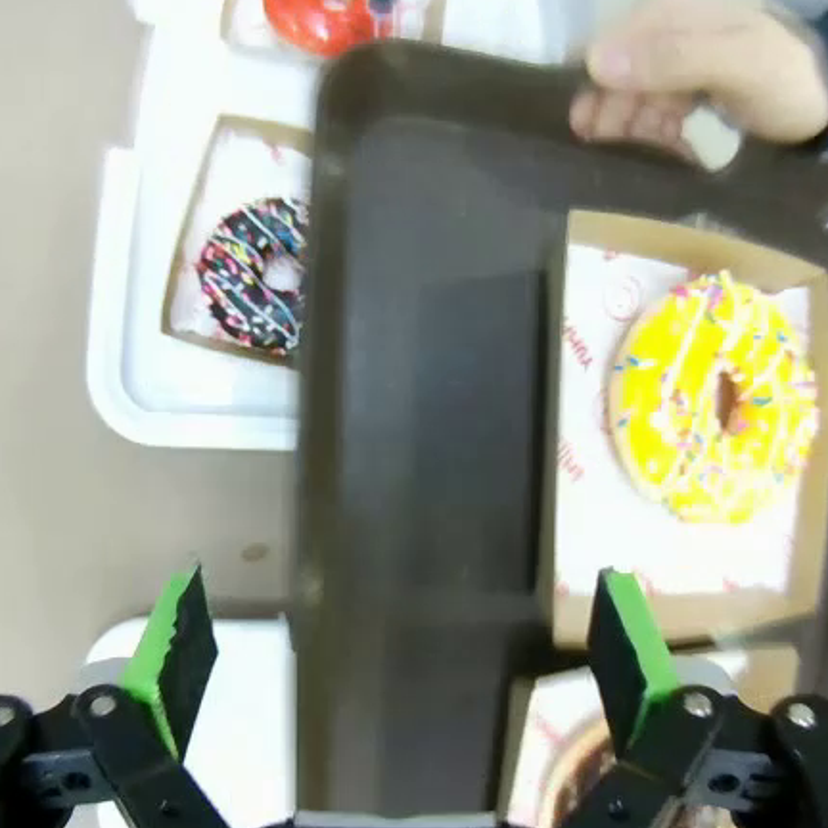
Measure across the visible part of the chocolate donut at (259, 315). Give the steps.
Real size ≈ 8.5 cm
Edge pixels: (247, 346), (253, 203)
Size in the image = √((253 − 247)² + (346 − 203)²) = 143 px
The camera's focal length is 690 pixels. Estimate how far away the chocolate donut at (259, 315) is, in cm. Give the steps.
Depth = focal length × real size / size in the image = 690 × 8.5 / 143 = 41.0 cm
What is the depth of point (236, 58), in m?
0.415
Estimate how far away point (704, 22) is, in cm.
22.1
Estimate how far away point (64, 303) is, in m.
0.404
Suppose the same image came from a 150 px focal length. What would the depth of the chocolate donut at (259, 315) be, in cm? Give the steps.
Depth = focal length × real size / size in the image = 150 × 8.5 / 143 = 8.9 cm
